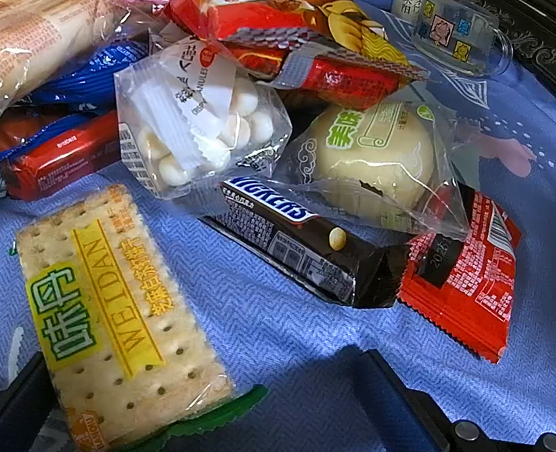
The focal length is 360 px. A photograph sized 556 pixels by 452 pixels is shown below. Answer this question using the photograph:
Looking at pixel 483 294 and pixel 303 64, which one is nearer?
pixel 303 64

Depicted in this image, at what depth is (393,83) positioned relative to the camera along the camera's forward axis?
128mm

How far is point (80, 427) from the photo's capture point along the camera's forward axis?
73 mm

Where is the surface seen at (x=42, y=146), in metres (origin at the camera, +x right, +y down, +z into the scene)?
(-0.098, -0.036, 0.126)

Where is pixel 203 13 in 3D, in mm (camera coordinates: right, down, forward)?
(-19, -65, 93)

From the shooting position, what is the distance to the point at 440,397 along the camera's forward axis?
110 mm

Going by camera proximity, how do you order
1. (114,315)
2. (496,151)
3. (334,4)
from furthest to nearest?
(496,151) > (334,4) > (114,315)

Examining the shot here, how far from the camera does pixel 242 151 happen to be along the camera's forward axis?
0.12 meters

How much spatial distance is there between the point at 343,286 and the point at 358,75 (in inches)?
2.92

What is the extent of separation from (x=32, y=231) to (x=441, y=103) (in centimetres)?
29.1

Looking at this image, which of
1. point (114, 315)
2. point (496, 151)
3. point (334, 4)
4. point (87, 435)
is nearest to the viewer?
point (87, 435)

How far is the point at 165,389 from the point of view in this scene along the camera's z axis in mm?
85

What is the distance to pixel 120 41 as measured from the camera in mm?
128

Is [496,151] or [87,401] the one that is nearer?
[87,401]

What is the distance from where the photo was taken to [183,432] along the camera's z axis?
79 millimetres

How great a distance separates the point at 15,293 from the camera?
0.355 feet

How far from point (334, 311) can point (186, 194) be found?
6.7cm

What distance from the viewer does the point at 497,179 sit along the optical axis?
20.6 centimetres

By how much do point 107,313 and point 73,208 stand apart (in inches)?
1.88

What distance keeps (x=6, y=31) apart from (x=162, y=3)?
8.7cm

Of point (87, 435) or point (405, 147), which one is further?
point (405, 147)

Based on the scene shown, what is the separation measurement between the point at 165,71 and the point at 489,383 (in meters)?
0.17

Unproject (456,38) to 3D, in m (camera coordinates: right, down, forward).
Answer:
(0.198, -0.197, 0.307)
